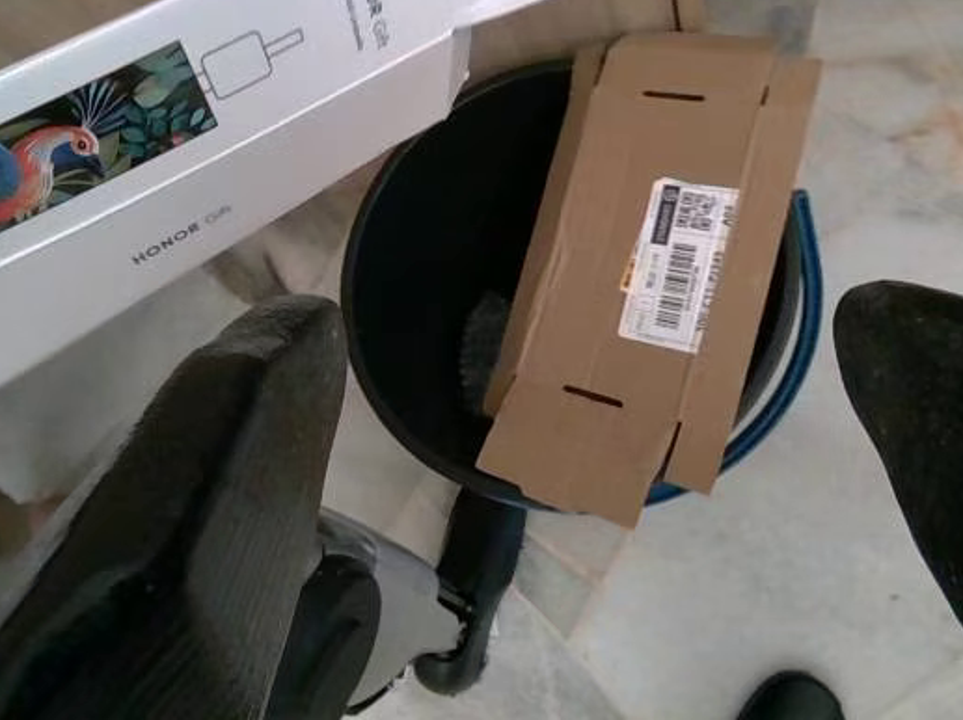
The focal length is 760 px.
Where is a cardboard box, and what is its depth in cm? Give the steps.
Position in the image: (652, 276)
Edge pixels: (583, 513), (706, 37)
Apparent size = √((706 − 583)² + (513 − 37)²) = 492 px
Physical size ≈ 27.1 cm
Depth = focal length × physical size ÷ apparent size = 760 × 27.1 ÷ 492 = 41.9 cm
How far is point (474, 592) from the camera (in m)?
0.629
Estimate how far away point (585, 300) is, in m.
0.424
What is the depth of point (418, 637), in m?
0.433
